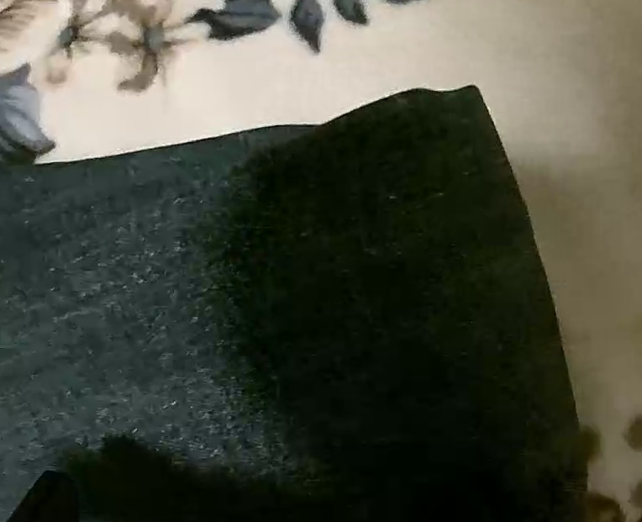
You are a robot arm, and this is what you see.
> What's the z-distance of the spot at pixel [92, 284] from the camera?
Looks like 138 millimeters.
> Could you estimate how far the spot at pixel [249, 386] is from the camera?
That's 130 millimeters.
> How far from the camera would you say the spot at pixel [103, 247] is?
The camera is 140 millimeters from the spot at pixel [103, 247].
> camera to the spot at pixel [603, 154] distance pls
It's roughly 147 millimeters from the lens.
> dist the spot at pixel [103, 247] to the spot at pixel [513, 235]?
approx 114 millimeters
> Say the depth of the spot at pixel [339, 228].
It's about 136 millimeters away.
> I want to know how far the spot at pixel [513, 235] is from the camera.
Depth: 135 millimeters.
